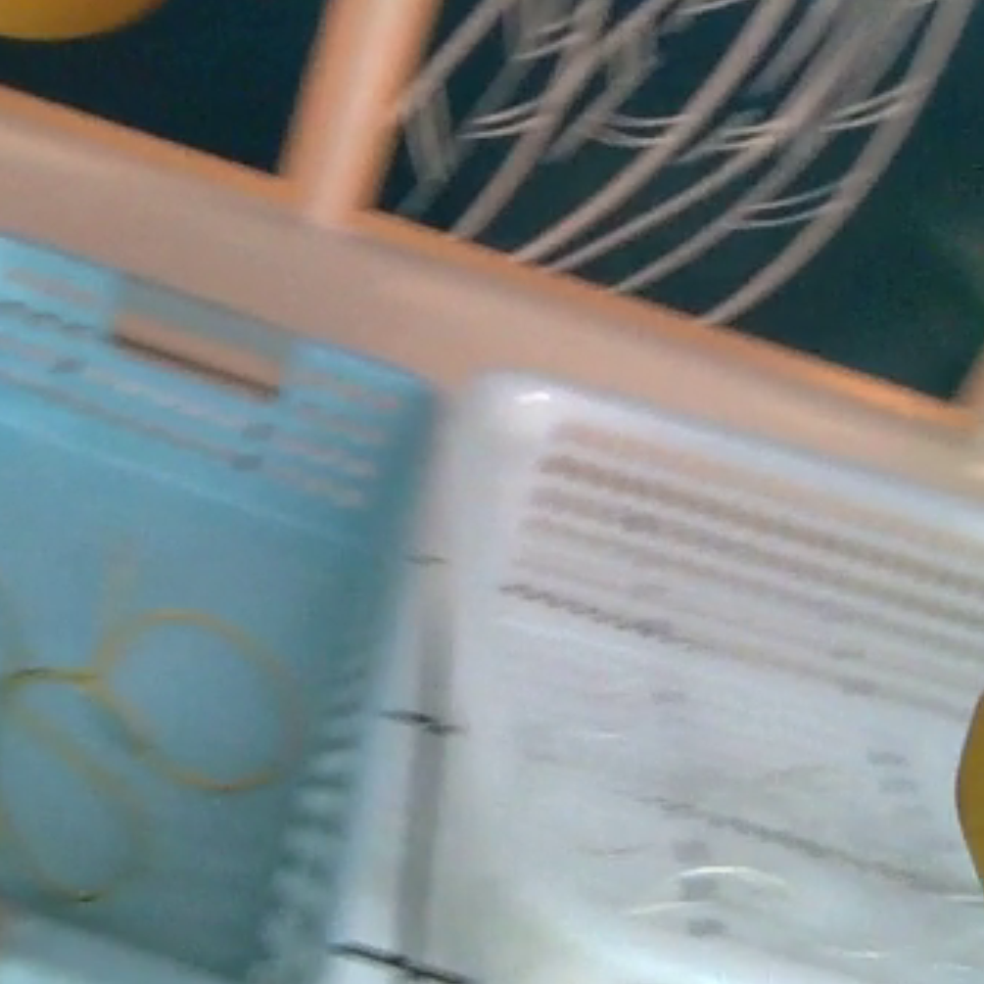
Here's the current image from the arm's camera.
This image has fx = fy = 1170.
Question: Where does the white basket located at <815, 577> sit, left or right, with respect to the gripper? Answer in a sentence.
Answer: The answer is right.

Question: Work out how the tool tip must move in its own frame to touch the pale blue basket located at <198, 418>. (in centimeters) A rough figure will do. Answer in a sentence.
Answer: The gripper should go 8 centimetres left, 18 centimetres down and 35 centimetres forward.

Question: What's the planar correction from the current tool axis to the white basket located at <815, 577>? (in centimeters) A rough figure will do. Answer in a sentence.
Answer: The alignment correction needed for the white basket located at <815, 577> in the tool frame is 18 centimetres right and 24 centimetres down.

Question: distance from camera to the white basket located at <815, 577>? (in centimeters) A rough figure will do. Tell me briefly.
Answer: Roughly 49 centimetres.

